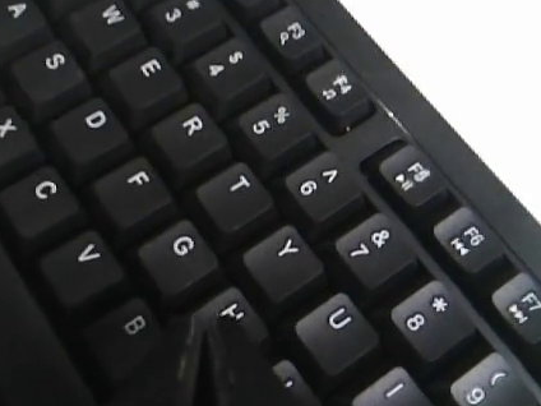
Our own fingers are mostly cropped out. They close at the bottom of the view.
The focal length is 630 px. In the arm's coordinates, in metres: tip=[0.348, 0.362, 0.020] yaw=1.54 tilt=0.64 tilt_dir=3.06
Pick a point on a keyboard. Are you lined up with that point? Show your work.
Keyboard: pixel (63, 144)
Spot straight below the gripper: (198, 396)
Gap right in the picture ≈ -0.033 m
Gap up in the picture ≈ 0.057 m
Picture right, in the arm's axes = (cos(yaw), sin(yaw)) = (cos(1.54), sin(1.54)) = (0.031, 1.000)
Picture up, in the arm's axes = (-sin(yaw), cos(yaw)) = (-1.000, 0.031)
Move = gap right · picture right + gap up · picture up = -0.033 · (0.031, 1.000) + 0.057 · (-1.000, 0.031) = (-0.058, -0.031) m
Target = tip + move = (0.348, 0.362) + (-0.058, -0.031) = (0.290, 0.331) m
Distance to move = √((-0.058)² + (-0.031)²) = 0.066 m
Lined up (within 0.02 m)? 0.066 ≥ 0.02, so no
